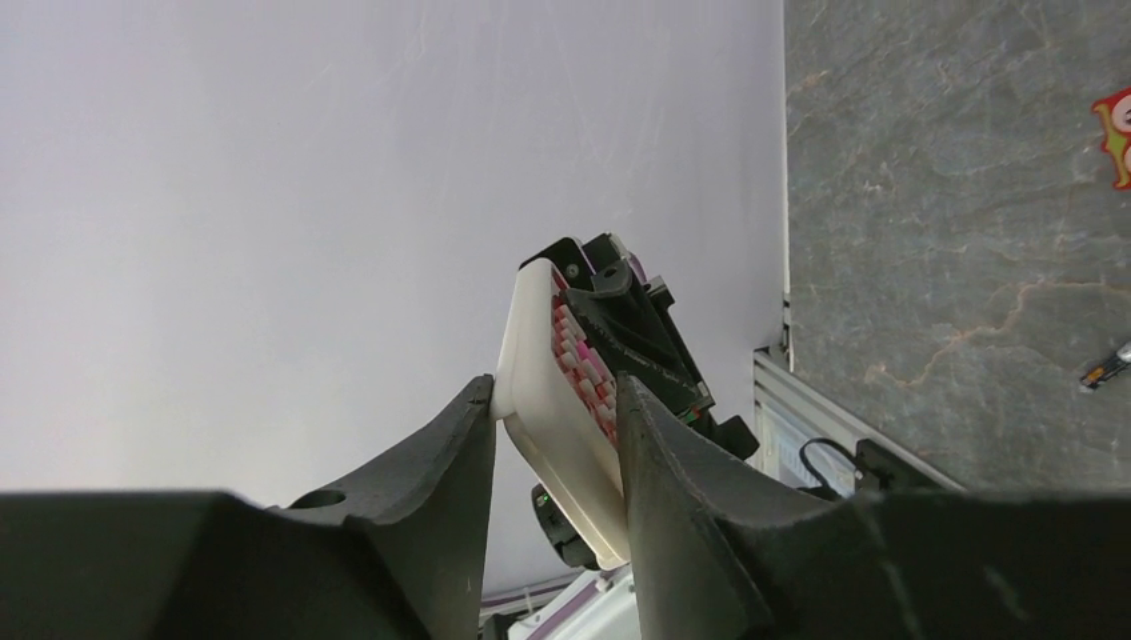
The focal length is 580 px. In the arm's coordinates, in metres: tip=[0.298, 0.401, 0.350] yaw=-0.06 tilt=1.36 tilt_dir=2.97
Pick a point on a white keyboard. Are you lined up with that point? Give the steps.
White keyboard: pixel (560, 400)
Spot straight below the gripper: (573, 385)
Error right in the image ≈ 0.013 m (measured in the arm's xy plane; from this camera angle, the point appears left of the landing spot)
Error up in the image ≈ 0.012 m (measured in the arm's xy plane; from this camera angle, the point appears below the landing spot)
Image right, in the arm's axes = (cos(yaw), sin(yaw)) = (cos(-0.06), sin(-0.06)) = (0.998, -0.060)
Image up, in the arm's axes = (-sin(yaw), cos(yaw)) = (0.060, 0.998)
Move = error right × image right + error up × image up = 0.013 × (0.998, -0.060) + 0.012 × (0.060, 0.998) = (0.014, 0.011) m
Target = tip + move = (0.298, 0.401) + (0.014, 0.011) = (0.312, 0.412) m
Distance to move = √(0.014² + 0.011²) = 0.018 m
Lined up (within 0.02 m)? 0.018 < 0.02, so yes
